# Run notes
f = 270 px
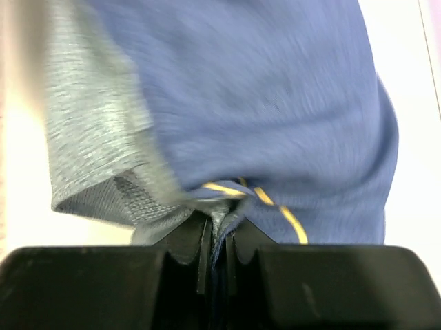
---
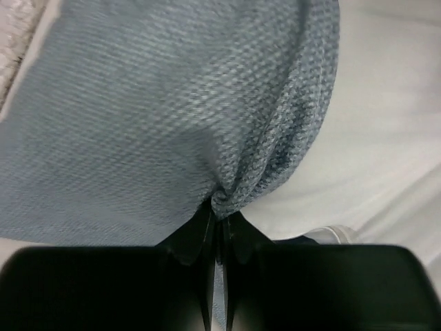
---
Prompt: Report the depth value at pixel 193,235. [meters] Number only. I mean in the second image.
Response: 0.090

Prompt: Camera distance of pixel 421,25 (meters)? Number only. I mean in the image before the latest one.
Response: 0.485

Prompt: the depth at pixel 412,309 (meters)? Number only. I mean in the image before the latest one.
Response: 0.029

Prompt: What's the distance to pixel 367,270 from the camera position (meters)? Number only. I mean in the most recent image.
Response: 0.031

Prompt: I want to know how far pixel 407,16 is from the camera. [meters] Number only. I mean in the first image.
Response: 0.478

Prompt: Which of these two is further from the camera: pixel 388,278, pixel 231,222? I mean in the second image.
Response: pixel 231,222

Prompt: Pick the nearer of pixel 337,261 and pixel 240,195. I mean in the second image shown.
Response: pixel 337,261

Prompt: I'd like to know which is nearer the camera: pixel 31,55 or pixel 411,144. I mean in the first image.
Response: pixel 31,55

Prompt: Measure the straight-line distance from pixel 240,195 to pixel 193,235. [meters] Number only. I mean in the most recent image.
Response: 0.035

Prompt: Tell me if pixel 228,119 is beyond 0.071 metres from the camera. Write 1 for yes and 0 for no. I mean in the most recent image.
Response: 1

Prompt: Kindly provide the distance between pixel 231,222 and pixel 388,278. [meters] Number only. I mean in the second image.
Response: 0.074

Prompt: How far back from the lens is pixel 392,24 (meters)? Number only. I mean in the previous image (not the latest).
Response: 0.469

